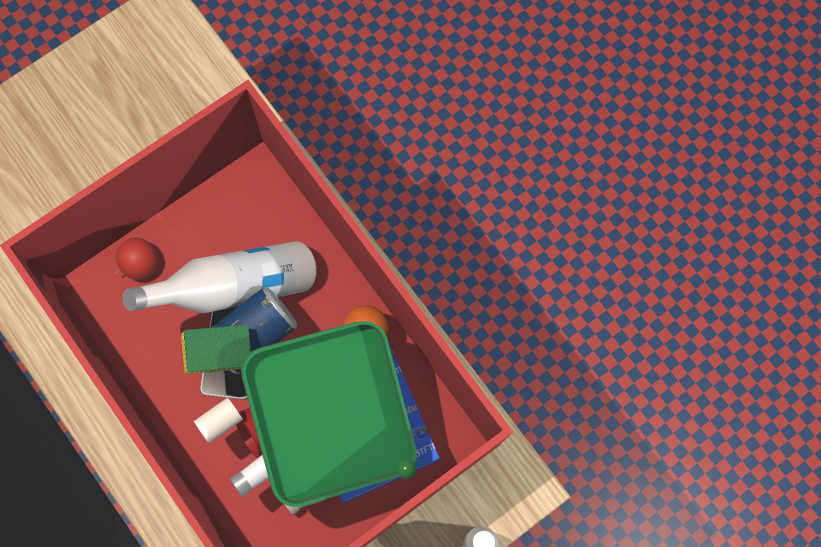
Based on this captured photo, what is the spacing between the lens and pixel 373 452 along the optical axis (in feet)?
5.266

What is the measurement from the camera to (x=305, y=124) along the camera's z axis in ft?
9.223

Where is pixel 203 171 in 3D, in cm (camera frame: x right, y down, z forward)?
(-31.1, -15.4, 178.2)

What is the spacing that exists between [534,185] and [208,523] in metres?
1.439

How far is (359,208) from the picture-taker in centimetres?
276.6

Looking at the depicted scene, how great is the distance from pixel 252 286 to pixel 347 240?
0.499 ft

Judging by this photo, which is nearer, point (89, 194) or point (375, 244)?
point (89, 194)

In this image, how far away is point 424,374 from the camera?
69.13 inches

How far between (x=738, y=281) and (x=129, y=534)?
1.483m

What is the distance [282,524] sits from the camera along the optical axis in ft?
5.590

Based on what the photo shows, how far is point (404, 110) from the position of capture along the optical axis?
2823 millimetres

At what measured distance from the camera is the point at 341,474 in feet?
5.232

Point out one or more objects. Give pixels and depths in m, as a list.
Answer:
- cylinder (218, 420): 1.593 m
- tray (327, 412): 1.595 m

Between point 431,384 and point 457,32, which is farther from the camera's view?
point 457,32

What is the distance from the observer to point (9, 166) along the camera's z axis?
182.3 cm

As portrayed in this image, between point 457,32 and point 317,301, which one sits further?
point 457,32

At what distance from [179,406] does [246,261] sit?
256 millimetres

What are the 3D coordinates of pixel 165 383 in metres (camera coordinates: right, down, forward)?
(-0.362, 0.162, 1.747)
